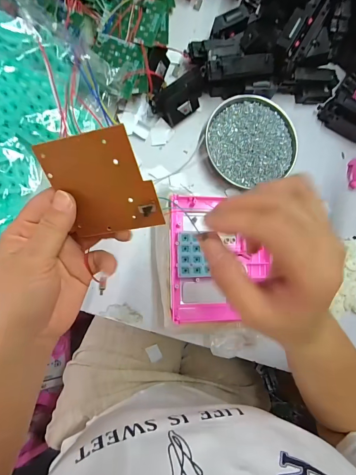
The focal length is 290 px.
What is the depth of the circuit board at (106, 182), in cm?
20.0
